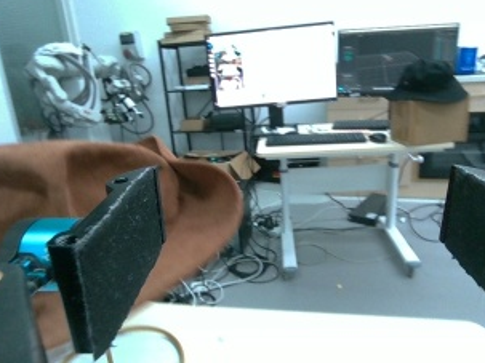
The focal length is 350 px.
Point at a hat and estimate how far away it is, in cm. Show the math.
Pixel: (429, 83)
Endpoints: (426, 102), (428, 62)
Apparent size = √((428 − 426)² + (102 − 62)²) = 40 px
True size ≈ 16.4 cm
Distance from the camera = focal length × true size / apparent size = 350 × 16.4 / 40 = 143.5 cm
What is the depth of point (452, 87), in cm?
138.9
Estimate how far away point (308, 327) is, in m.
0.477
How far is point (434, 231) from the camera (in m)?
2.149
